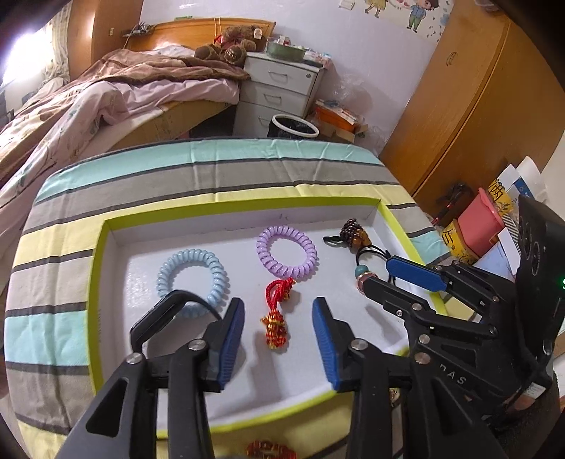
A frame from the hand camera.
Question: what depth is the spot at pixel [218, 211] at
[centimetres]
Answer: It's about 17.1 centimetres away.

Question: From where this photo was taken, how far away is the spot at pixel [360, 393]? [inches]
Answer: It's 2.1 inches away.

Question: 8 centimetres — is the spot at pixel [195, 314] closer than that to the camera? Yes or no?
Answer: no

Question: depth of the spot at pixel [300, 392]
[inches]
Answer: Maybe 5.0 inches.

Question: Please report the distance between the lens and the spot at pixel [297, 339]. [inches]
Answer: The camera is 5.9 inches from the spot at pixel [297, 339].

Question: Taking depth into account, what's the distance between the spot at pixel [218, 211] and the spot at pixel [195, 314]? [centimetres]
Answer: Straight line: 8.3 centimetres.

